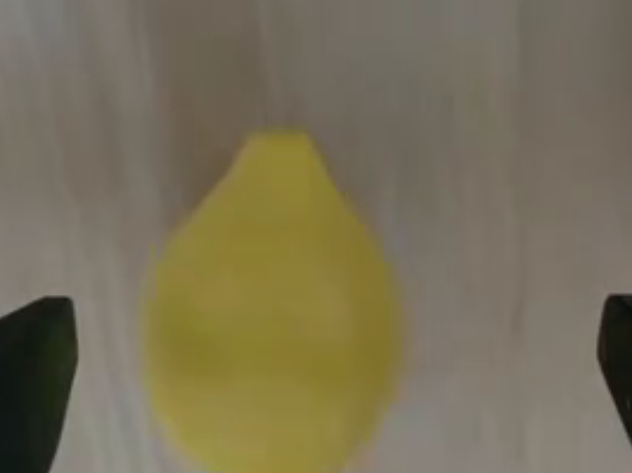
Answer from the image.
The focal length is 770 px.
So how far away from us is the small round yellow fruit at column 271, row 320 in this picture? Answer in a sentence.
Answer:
It's roughly 4.6 inches from the lens.
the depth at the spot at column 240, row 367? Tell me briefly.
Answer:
About 4.6 inches.
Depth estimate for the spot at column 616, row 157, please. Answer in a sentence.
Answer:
The spot at column 616, row 157 sits about 5.9 inches away.
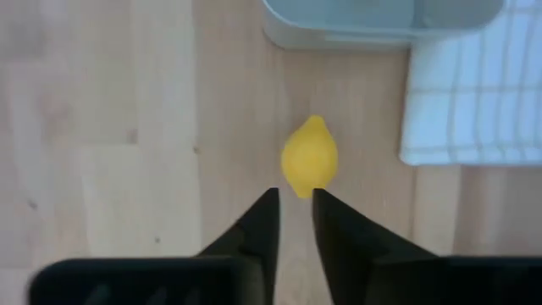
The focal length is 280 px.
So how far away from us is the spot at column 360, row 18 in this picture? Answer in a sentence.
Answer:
It's roughly 8.6 inches from the lens.
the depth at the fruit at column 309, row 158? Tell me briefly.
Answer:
About 7.7 inches.
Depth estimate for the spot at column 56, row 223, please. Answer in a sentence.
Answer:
The spot at column 56, row 223 sits about 8.7 inches away.
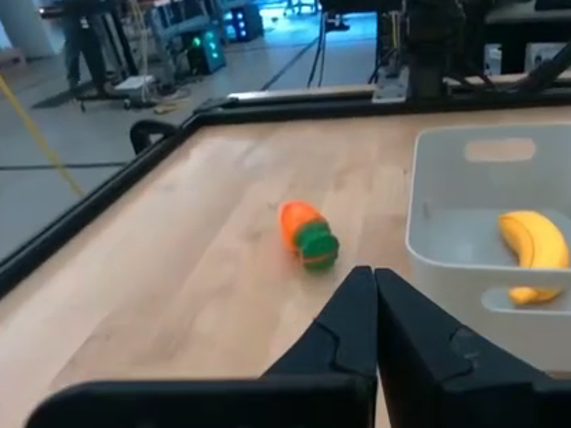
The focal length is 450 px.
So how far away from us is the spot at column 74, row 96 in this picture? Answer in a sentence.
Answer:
It's roughly 157.8 inches from the lens.
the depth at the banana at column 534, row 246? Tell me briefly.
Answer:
About 11.4 inches.
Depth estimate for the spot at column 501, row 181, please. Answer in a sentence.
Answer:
The spot at column 501, row 181 sits about 14.4 inches away.
